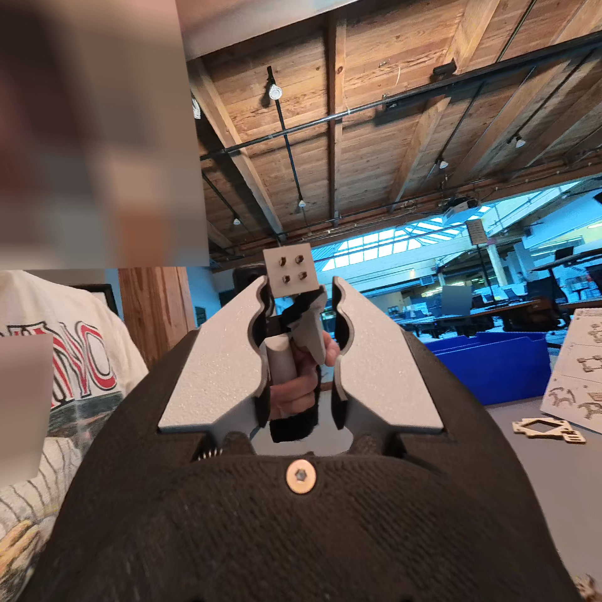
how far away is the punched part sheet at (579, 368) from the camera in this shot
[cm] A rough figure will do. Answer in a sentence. In this image, the depth of the punched part sheet at (579, 368) is roughly 34 centimetres.
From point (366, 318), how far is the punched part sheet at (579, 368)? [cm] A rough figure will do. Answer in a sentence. The distance separating point (366, 318) and the punched part sheet at (579, 368) is roughly 44 centimetres.
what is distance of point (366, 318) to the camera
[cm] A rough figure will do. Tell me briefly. Point (366, 318) appears at a camera distance of 10 centimetres.
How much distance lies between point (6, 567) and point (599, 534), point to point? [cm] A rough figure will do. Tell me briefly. From point (6, 567) to point (599, 534) it is 42 centimetres.
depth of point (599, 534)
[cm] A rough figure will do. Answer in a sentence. The distance from the camera to point (599, 534) comes out to 18 centimetres.
